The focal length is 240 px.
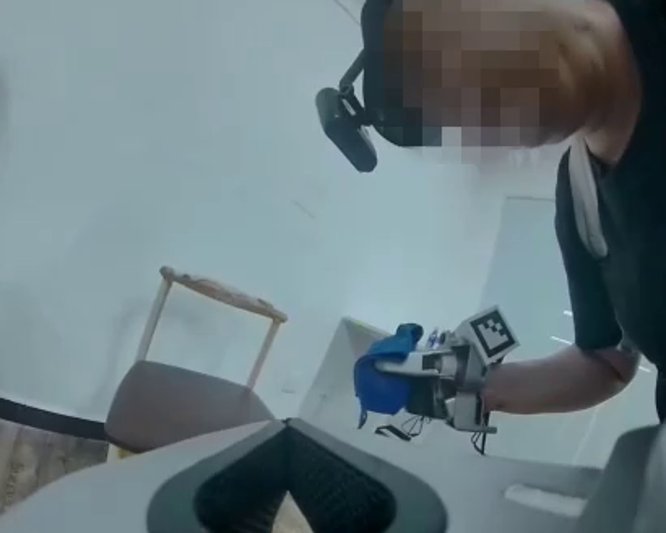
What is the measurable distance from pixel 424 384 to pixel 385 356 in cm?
7.1

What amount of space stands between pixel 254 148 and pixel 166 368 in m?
0.774

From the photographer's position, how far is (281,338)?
0.986m

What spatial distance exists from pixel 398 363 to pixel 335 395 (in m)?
1.161

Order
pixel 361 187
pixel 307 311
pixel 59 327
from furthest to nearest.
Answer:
pixel 361 187, pixel 307 311, pixel 59 327

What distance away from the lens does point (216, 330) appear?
779mm

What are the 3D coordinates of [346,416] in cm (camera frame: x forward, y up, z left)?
(140.3, -95.4, -12.0)

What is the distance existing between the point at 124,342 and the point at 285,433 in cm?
79.3

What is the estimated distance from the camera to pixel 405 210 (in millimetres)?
1480

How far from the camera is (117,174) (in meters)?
0.520

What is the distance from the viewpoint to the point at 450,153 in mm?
1876

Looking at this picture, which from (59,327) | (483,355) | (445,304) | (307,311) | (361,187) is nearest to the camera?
(483,355)

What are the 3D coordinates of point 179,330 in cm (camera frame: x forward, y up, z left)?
(68.4, -20.5, 50.4)

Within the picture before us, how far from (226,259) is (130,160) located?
0.435 m

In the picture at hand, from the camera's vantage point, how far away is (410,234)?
5.065 feet

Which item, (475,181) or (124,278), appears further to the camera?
(475,181)

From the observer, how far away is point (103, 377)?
1.658ft

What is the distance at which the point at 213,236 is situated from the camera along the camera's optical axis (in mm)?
744

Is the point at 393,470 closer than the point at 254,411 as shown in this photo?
Yes

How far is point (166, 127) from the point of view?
59.9 centimetres

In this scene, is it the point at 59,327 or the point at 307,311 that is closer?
the point at 59,327

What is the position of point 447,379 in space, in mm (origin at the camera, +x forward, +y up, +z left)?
(296, -142, -156)

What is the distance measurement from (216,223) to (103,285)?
1.335 ft
